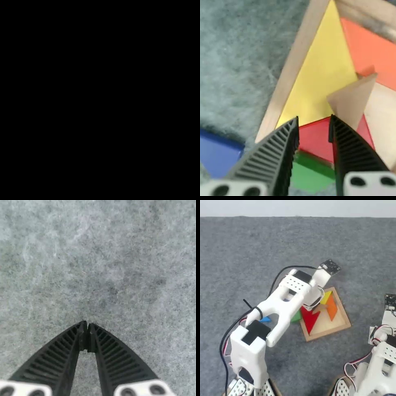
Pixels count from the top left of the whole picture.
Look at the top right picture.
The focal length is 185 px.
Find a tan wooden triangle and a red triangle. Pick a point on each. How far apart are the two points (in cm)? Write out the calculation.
Tan wooden triangle: at (353, 102), depth ≈ 10.8 cm
Red triangle: at (316, 139), depth ≈ 12.1 cm
Gap across the image ≈ 3.2 cm
Depth gap = 12.1 − 10.8 = 1.3 cm
Distance = √(gap across the image² + depth gap²) = √(3.2² + 1.3²) = 3.5 cm
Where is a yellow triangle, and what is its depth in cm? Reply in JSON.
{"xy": [319, 77], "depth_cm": 10.9}
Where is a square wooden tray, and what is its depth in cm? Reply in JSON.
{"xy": [296, 53], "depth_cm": 10.7}
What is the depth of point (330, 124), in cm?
11.1
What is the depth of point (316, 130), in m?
0.118
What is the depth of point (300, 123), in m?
0.120
